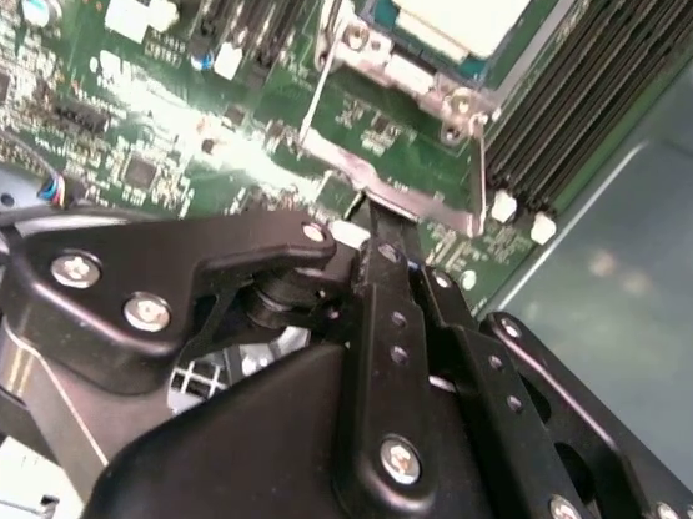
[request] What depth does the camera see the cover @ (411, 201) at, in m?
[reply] 0.161 meters
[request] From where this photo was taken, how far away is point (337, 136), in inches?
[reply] 7.6 inches
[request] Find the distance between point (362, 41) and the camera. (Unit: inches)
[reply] 6.6 inches
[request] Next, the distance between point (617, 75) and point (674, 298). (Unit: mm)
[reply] 87 millimeters
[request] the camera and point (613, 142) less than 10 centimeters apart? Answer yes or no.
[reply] no
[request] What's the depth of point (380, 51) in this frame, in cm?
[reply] 17.1 centimeters
